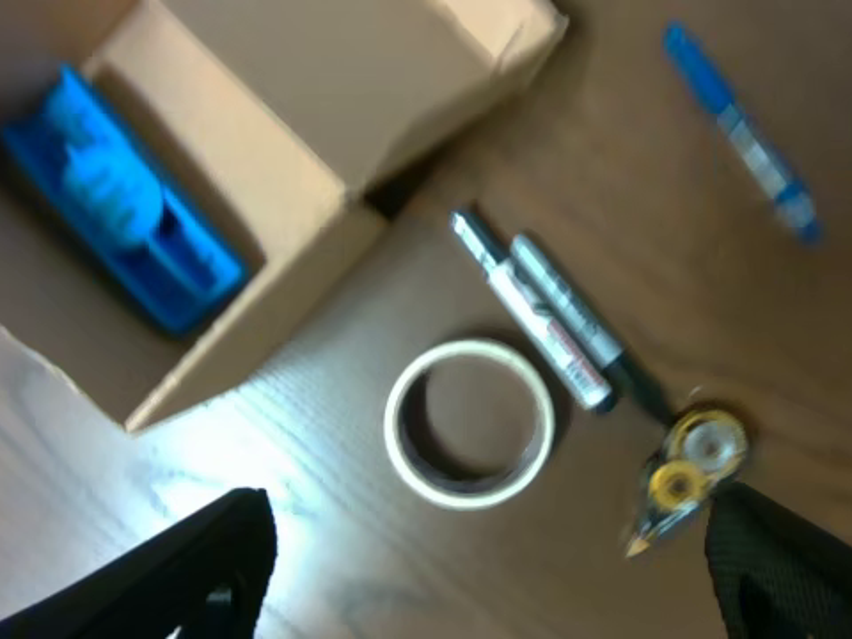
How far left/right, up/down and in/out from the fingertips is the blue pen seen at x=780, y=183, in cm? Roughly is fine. 16cm right, 1cm up and 25cm forward, relative to the hand.
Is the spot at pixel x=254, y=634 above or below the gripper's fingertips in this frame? The spot at pixel x=254, y=634 appears below the gripper's fingertips in the frame.
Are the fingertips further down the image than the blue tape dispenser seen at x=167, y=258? Yes.
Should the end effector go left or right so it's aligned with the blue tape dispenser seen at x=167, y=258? Left for the blue tape dispenser seen at x=167, y=258.
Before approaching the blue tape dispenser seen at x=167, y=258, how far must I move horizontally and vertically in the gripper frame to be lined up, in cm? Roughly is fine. In the gripper's own frame, pointing the fingers straight at the blue tape dispenser seen at x=167, y=258 calls for a shift of 17cm left and 3cm down.
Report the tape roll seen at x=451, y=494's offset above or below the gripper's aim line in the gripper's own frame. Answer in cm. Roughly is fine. The up/down offset of the tape roll seen at x=451, y=494 from the tool axis, in the gripper frame, is 15cm down.
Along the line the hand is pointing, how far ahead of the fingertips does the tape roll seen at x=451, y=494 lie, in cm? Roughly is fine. 17cm or so.
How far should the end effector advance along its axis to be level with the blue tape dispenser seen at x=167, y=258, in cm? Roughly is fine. I'd say 22cm.
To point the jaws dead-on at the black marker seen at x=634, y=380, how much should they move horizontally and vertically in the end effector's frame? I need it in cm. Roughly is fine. To line the gripper up with the black marker seen at x=634, y=380 in its own frame, it should move 8cm right and 9cm down.
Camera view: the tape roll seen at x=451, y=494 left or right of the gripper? I'd say left.
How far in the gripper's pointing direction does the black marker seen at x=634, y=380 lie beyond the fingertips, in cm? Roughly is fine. 21cm or so.
